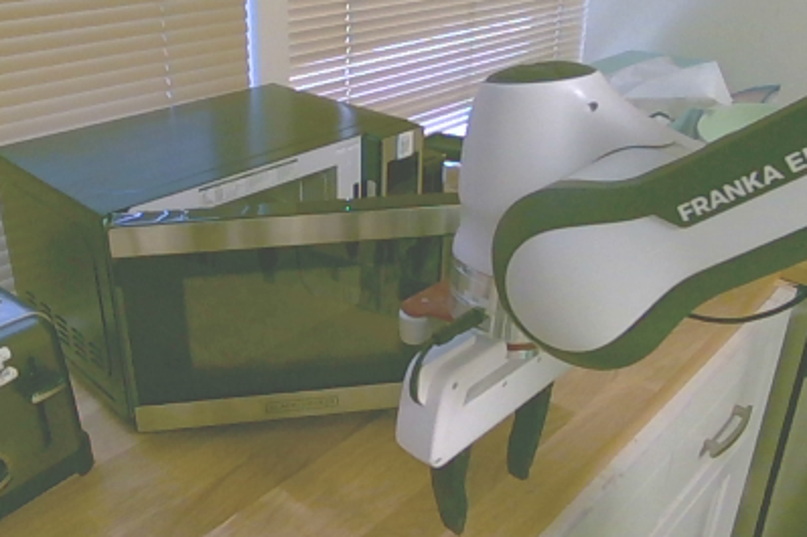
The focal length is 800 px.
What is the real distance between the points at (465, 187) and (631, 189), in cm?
15.9
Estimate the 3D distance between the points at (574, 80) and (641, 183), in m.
0.12
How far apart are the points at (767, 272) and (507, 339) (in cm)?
20.6
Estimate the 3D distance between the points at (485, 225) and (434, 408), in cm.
12.1
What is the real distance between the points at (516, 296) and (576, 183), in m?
0.07
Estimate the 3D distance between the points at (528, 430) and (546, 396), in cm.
3.3
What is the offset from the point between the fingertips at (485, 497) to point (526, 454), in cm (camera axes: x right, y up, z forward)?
3.5, 3.1, 1.0
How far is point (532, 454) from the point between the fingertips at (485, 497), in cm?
5.1
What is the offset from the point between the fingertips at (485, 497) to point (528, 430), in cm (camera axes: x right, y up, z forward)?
3.4, 5.3, 0.1
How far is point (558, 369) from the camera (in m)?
0.62
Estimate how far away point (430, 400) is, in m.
0.52
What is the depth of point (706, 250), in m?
0.35
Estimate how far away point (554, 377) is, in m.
0.62
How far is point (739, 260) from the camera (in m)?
0.35
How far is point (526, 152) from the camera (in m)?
0.48
